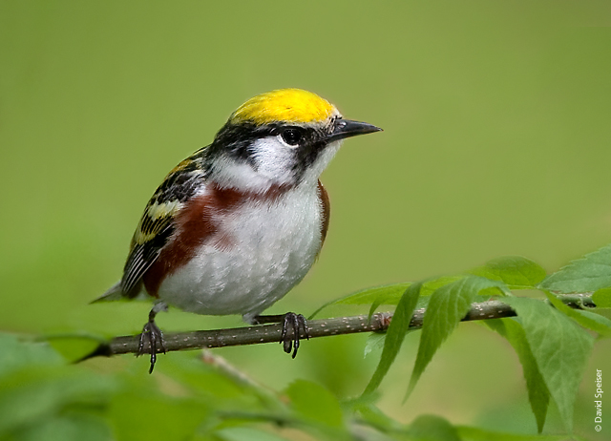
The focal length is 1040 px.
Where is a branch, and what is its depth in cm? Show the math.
Location: (313, 328)
Edge pixels: (88, 355), (592, 302)
Span in pixels = sqrt((592 - 88)^2 + (355 - 302)^2) = 507 px
Real span ≈ 9.3 cm
Distance = focal length * real span / span in pixels = 1040 * 9.3 / 507 = 19.1 cm
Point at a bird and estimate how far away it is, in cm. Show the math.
Location: (240, 218)
Edge pixels: (139, 352), (328, 103)
Span in pixels = sqrt((328 - 139)^2 + (352 - 103)^2) = 313 px
Real span ≈ 7.1 cm
Distance = focal length * real span / span in pixels = 1040 * 7.1 / 313 = 23.6 cm
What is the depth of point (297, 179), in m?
0.237
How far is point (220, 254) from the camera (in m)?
0.231
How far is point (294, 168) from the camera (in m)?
0.236
